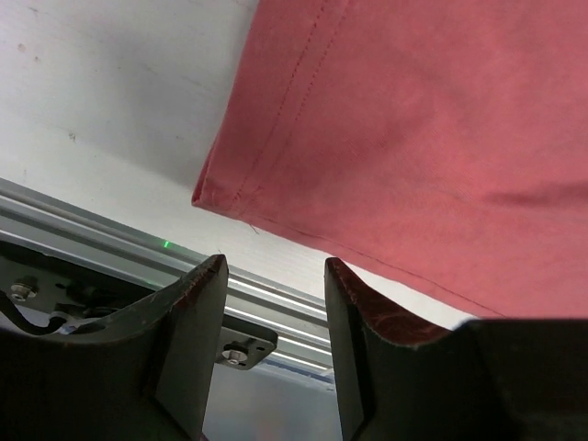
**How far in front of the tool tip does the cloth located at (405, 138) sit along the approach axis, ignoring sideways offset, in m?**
0.020 m

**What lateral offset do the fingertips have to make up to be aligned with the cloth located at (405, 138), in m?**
right 0.046 m

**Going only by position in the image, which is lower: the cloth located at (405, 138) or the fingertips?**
the fingertips

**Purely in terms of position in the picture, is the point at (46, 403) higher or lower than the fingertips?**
lower

